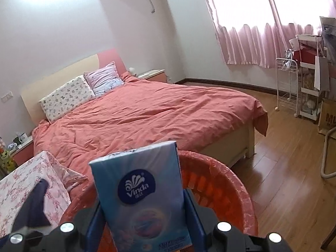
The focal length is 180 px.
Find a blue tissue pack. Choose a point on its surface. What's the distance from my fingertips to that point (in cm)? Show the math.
Where the fingertips would meet: at (147, 200), depth ≈ 12.9 cm
Blue tissue pack: at (139, 202), depth ≈ 9.5 cm
Forward = object depth − fingertip depth = 9.5 − 12.9 = -3.4 cm
Right of the fingertips ≈ -0.5 cm
Down from the fingertips ≈ -0.8 cm
Straight-line distance = √(forward² + right² + down²) = √((-3.4)² + (-0.5)² + (-0.8)²) = 3.5 cm
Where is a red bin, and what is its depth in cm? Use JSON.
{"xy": [247, 211], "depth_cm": 16.8}
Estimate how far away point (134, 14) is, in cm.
225.2
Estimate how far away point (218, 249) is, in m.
0.063
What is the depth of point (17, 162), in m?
1.872
